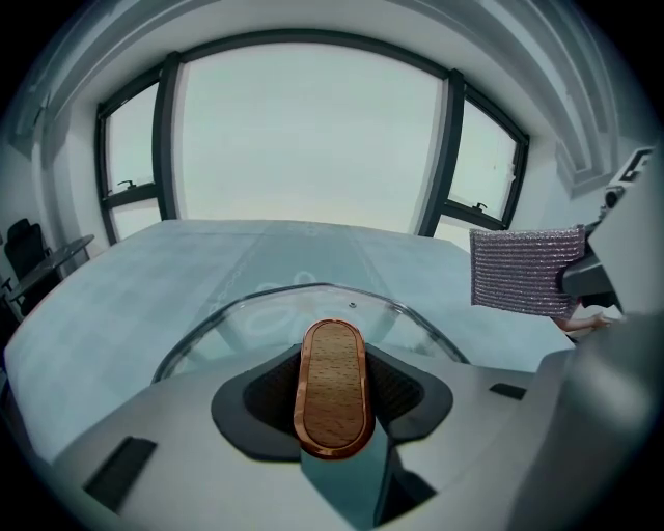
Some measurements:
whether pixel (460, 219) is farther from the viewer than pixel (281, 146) yes
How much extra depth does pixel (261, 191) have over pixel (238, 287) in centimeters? 57.9 cm.
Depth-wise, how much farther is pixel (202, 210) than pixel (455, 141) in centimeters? Close to 19.5 cm.
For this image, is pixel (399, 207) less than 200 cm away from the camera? yes
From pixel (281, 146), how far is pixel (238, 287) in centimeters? Approximately 81.6 cm.
